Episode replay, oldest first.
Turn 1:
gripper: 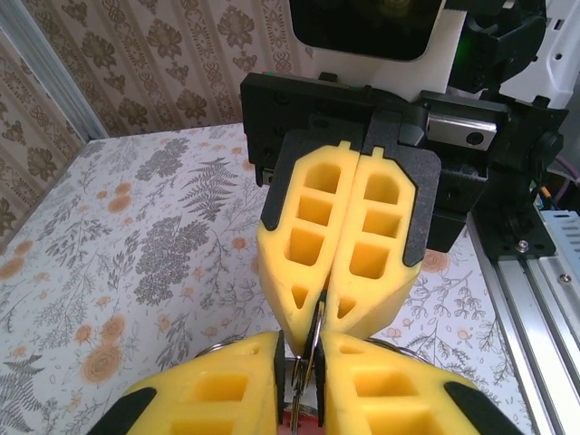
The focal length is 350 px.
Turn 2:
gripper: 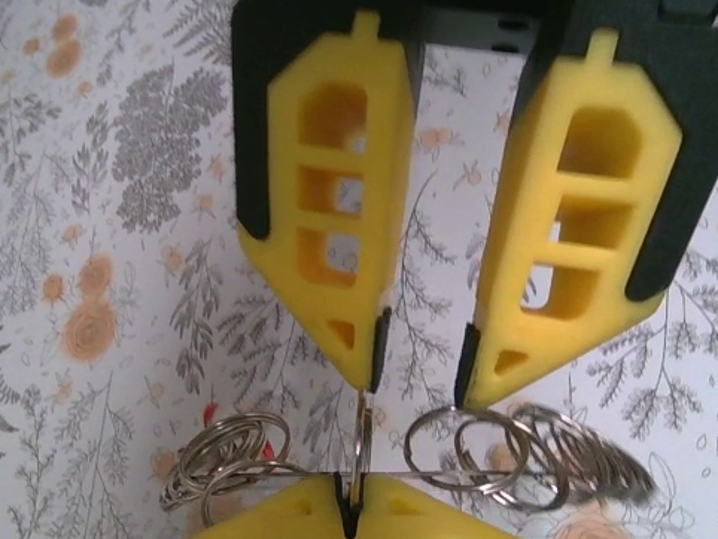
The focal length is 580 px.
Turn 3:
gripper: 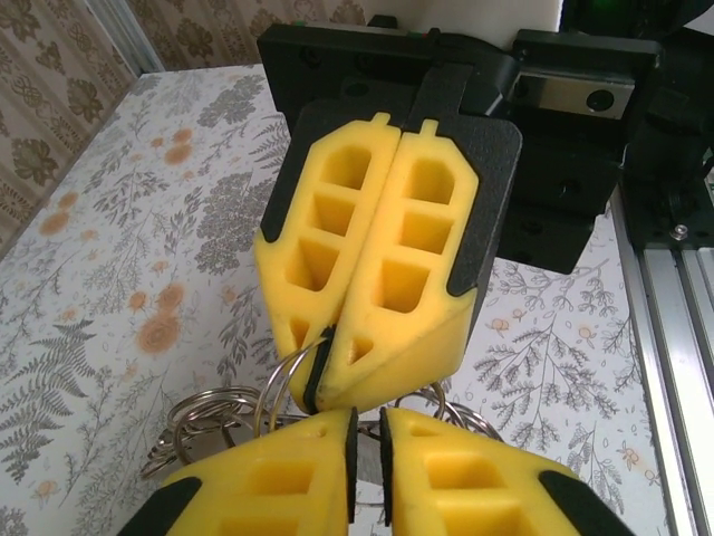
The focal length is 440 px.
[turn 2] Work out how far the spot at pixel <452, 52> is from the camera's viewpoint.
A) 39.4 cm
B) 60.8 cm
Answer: A
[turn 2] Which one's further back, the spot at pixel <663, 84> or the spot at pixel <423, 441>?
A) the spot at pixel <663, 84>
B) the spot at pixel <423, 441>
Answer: B
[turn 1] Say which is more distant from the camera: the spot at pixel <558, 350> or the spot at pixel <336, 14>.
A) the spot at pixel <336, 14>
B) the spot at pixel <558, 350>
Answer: B
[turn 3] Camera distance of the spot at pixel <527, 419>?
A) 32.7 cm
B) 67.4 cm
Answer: A
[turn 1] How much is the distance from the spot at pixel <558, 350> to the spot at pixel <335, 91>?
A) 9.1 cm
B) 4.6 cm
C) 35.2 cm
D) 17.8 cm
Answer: C
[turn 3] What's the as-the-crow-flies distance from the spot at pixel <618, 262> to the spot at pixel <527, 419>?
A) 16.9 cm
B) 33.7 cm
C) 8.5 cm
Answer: A
